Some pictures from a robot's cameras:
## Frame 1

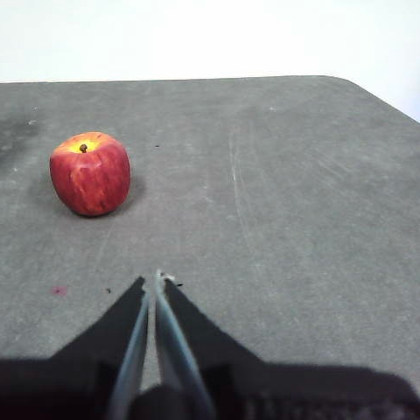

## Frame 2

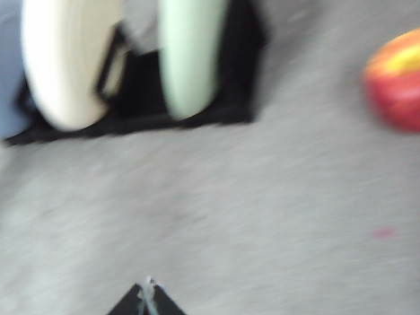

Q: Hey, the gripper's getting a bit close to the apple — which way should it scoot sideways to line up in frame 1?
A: left
